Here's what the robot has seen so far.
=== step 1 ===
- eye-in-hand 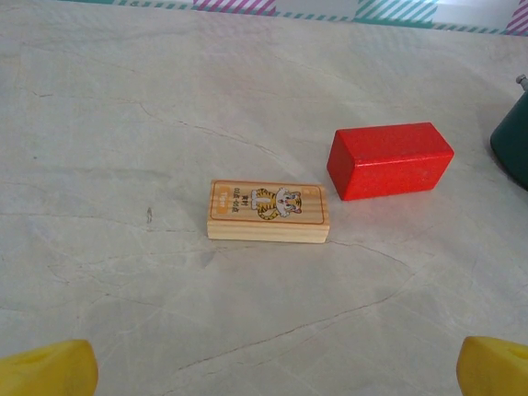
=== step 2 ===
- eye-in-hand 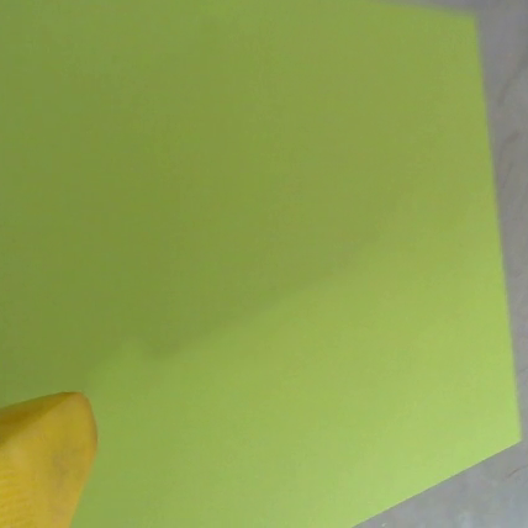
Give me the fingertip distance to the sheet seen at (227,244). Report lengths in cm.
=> 7.1 centimetres
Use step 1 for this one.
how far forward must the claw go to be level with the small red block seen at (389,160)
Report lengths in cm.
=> 11.6 centimetres
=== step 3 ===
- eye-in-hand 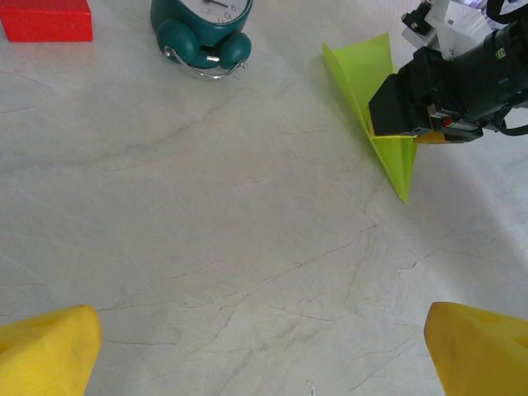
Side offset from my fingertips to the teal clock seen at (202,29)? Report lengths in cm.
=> left: 4.7 centimetres
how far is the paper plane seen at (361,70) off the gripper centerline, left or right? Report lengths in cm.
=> right: 12.0 centimetres
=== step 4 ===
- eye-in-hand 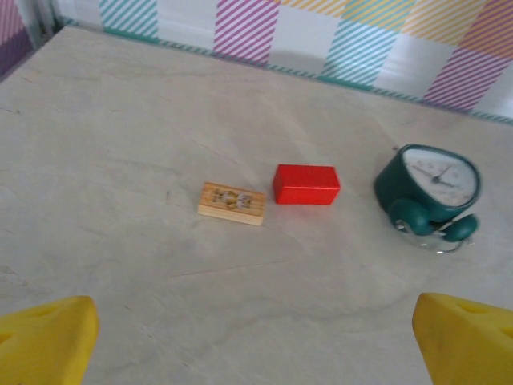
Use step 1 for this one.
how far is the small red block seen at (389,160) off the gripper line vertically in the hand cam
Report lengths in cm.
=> up: 1.8 centimetres
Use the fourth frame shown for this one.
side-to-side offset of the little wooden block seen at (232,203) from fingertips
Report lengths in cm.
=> left: 1.9 centimetres
